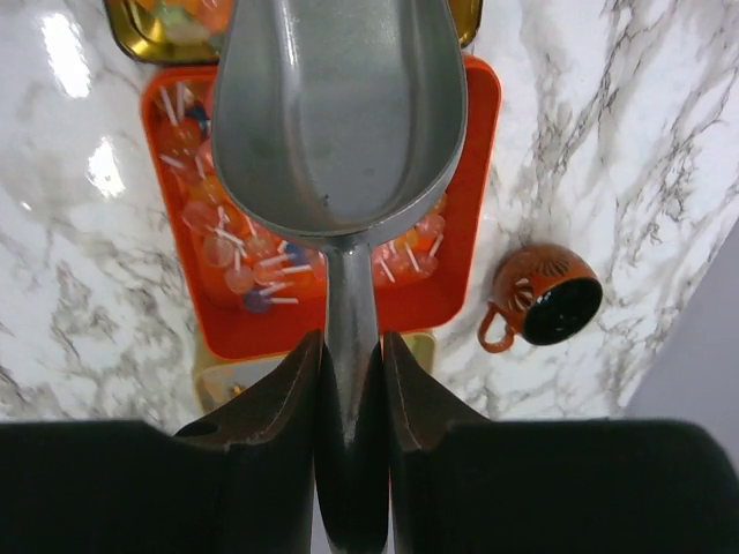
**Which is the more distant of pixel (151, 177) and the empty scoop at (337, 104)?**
Pixel (151, 177).

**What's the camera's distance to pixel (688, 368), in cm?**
53 centimeters.

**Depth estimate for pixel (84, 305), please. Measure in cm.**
32 centimeters.

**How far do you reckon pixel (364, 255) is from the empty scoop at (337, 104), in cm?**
7 centimeters.

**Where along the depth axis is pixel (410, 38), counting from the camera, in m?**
0.16 meters.

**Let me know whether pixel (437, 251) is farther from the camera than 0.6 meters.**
No.

